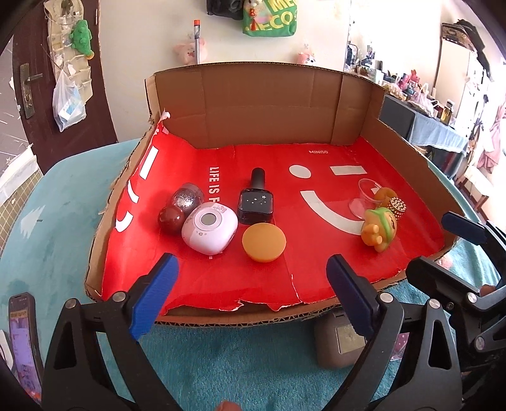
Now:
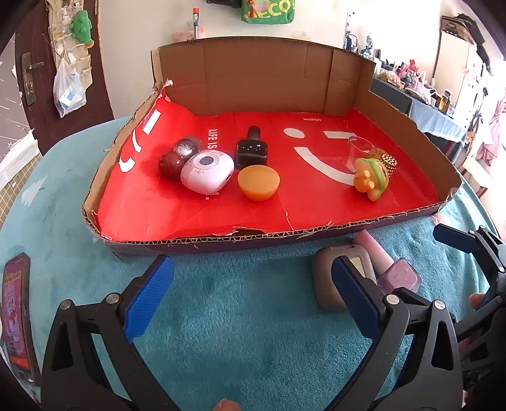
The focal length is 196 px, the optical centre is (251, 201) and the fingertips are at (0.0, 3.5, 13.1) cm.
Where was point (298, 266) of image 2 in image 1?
[301, 329]
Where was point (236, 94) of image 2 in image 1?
[238, 125]
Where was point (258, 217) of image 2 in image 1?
[263, 282]
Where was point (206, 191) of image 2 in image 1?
[210, 252]
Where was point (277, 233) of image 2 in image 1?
[283, 316]
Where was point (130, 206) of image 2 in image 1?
[132, 270]
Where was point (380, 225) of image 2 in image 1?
[385, 284]
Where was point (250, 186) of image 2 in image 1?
[255, 251]
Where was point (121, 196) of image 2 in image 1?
[122, 260]
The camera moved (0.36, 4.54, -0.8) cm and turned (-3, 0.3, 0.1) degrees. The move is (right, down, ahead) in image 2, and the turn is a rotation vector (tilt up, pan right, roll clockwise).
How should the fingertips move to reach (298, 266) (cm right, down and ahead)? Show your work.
Same point in image 1: (301, 329)
Lens distortion: too large to triangulate
Estimated depth ≈ 14.2 cm
Right of the camera ≈ 3.6 cm
Down from the camera ≈ 5.0 cm
Offset = (right, down, depth) - fingertips = (3.6, 5.0, 14.2) - (0.0, 3.5, 13.1) = (3.6, 1.5, 1.1) cm
Is that point where the fingertips would close? maybe
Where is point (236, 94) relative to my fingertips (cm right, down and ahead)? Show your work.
Same point in image 1: (238, 125)
Lens distortion: too large to triangulate
Estimated depth ≈ 28.9 cm
Right of the camera ≈ -2.5 cm
Down from the camera ≈ -17.9 cm
Offset = (right, down, depth) - fingertips = (-2.5, -17.9, 28.9) - (0.0, 3.5, 13.1) = (-2.5, -21.4, 15.8) cm
Is that point where the fingertips would close? no
